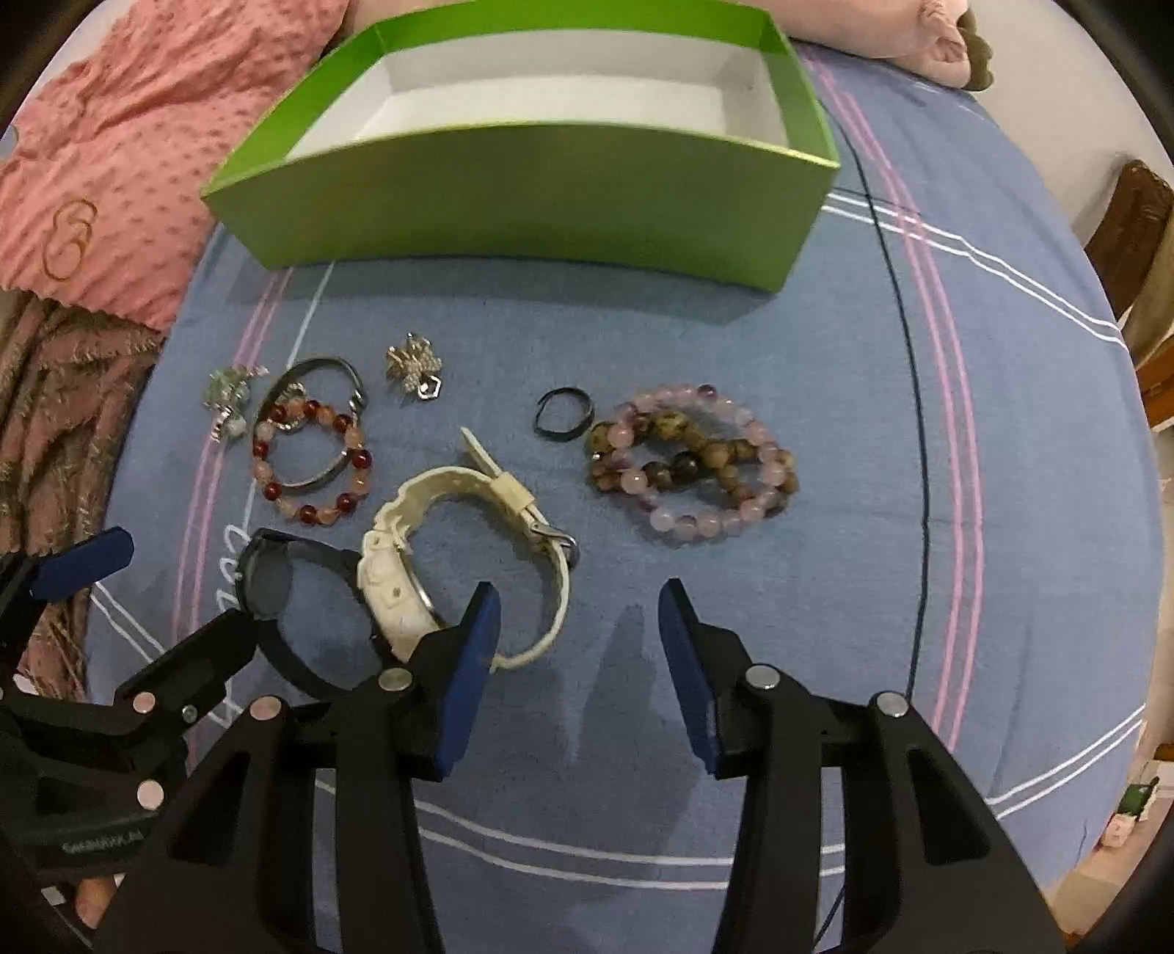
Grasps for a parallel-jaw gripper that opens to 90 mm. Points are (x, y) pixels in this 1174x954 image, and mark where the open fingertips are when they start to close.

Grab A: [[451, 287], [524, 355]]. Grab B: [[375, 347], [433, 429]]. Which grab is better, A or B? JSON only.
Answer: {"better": "B", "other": "misses"}

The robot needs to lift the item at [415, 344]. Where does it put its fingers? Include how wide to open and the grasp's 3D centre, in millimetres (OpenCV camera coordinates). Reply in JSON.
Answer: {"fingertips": [[395, 411], [436, 330]], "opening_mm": 37, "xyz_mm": [-65, -43, 166]}

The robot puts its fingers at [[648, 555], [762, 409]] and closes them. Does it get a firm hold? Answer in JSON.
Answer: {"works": true}

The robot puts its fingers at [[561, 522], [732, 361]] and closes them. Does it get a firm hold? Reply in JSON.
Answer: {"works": false, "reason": "blocked"}

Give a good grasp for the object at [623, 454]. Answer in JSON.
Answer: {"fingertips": [[630, 552], [747, 388]]}

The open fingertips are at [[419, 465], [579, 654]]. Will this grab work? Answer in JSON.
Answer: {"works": true}

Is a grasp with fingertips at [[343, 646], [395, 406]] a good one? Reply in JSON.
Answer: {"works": false, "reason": "slips"}

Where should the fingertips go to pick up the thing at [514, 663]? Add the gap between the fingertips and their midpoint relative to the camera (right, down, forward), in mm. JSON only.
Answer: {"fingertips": [[463, 683], [513, 419]], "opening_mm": 90, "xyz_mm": [-30, 23, 142]}

